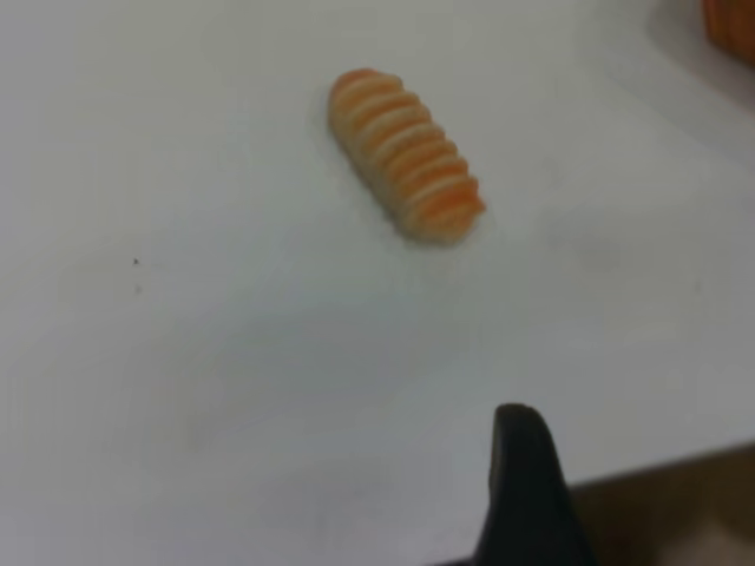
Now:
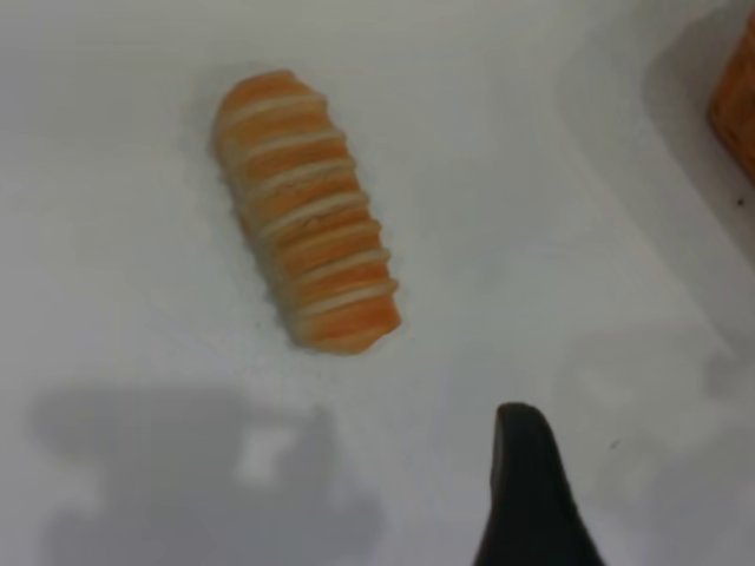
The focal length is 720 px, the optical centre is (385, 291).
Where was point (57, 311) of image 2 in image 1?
[248, 260]
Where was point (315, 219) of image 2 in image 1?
[403, 143]
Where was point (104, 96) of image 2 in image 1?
[256, 133]
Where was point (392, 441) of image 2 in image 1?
[500, 305]
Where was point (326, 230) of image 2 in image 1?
[412, 148]
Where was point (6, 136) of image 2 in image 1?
[200, 168]
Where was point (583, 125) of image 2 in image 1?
[594, 80]
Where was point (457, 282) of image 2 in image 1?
[523, 195]
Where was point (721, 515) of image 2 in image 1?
out of view
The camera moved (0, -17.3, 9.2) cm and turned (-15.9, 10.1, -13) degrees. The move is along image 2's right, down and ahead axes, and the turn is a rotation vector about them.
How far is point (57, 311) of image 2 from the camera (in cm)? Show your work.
Same point in image 1: (248, 260)
Lens distortion: small
With the camera's turn undone = (248, 260) rotated by (15.9, -10.1, 13) degrees = (134, -4)
Parallax in y = -4 - 311 = -315 px
Pixels from centre = -4 - 291 = -295 px
Depth = (focal length × move down - pixels from centre × move ahead) / parallax = (720 × (-17.3) - (-295) × 9.2) / (-315) = (-12456 - (-2714)) / (-315) = -9742 / (-315) = 30.9 cm
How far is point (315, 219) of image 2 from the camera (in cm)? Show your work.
Same point in image 1: (403, 143)
Lens distortion: small
With the camera's turn undone = (403, 143) rotated by (15.9, -10.1, 13) degrees = (332, -91)
Parallax in y = -91 - 219 = -310 px
Pixels from centre = -91 - 291 = -382 px
Depth = (focal length × move down - pixels from centre × move ahead) / parallax = (720 × (-17.3) - (-382) × 9.2) / (-310) = (-12456 - (-3514.4)) / (-310) = -8941.6 / (-310) = 28.8 cm
